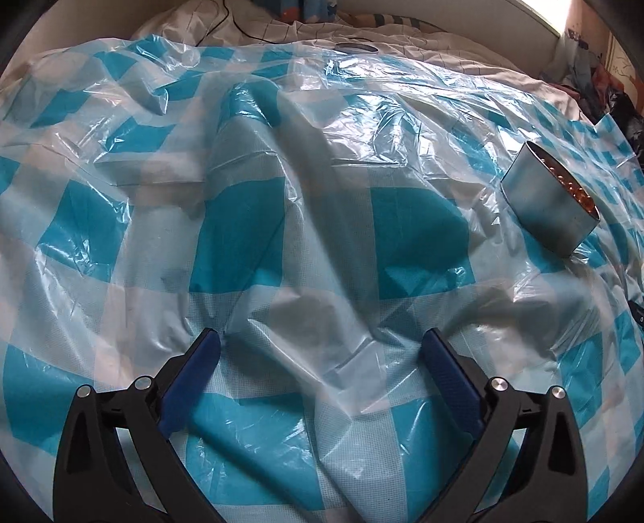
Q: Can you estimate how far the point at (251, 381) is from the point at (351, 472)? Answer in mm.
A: 54 mm.
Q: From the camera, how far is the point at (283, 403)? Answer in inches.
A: 3.4 in.
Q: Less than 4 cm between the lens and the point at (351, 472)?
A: No.
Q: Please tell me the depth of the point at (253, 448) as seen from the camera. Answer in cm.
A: 7.2 cm.
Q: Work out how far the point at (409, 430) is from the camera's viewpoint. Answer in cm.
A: 7.8 cm.
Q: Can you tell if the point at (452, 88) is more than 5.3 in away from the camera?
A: Yes.
